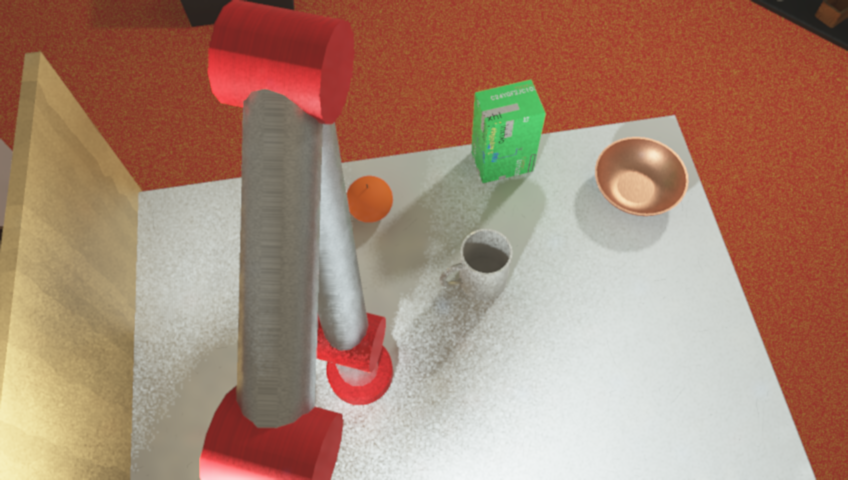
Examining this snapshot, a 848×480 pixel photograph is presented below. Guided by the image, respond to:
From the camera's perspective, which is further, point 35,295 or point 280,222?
point 35,295

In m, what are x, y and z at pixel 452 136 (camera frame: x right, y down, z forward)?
(0.088, -0.321, 2.234)

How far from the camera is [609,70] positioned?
7.666 ft

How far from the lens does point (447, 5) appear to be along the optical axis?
8.141 feet

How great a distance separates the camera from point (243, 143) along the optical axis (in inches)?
20.03

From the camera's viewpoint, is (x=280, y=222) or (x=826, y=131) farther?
(x=826, y=131)

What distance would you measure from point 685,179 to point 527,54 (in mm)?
1302

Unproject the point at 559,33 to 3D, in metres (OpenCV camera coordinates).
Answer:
(0.454, -0.692, 2.412)

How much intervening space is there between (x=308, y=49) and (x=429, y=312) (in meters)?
0.699

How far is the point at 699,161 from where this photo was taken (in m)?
2.171

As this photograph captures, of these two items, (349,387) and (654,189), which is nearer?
(349,387)

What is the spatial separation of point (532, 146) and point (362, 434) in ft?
1.719

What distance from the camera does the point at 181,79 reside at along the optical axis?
2362 mm

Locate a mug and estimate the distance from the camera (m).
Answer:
[483, 259], 1.165 m

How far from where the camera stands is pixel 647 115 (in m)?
2.252

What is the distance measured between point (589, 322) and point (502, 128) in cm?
32.9

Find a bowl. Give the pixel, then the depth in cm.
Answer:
[641, 176], 122.9 cm

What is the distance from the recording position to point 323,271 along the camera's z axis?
72.8 cm

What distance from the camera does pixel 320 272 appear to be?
73.0 centimetres
